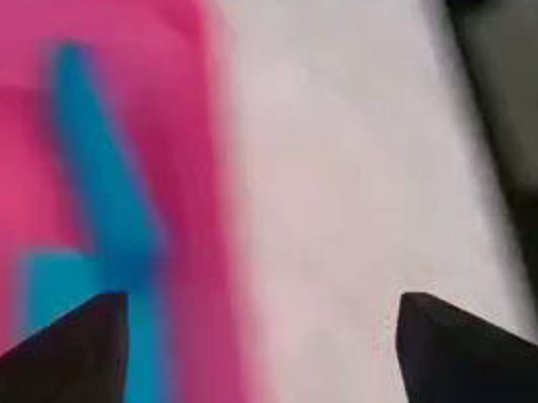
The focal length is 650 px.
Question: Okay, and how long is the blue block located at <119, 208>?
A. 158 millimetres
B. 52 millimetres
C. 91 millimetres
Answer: C.

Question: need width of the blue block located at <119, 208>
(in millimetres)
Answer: 21 millimetres

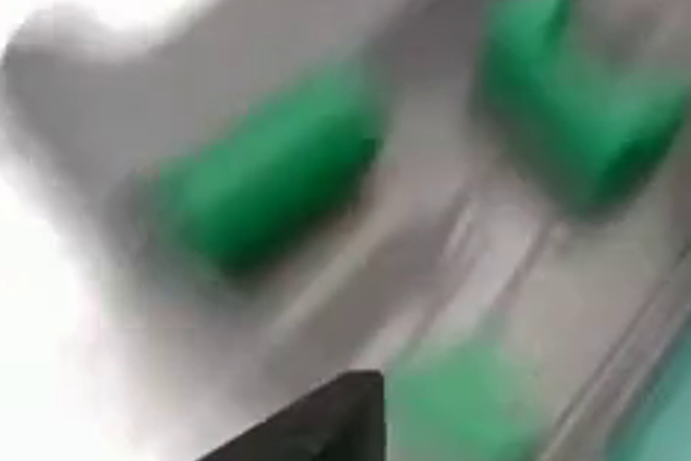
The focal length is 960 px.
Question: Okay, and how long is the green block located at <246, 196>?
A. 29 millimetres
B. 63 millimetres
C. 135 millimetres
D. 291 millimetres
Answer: B.

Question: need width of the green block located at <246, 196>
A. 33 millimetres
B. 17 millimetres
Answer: A.

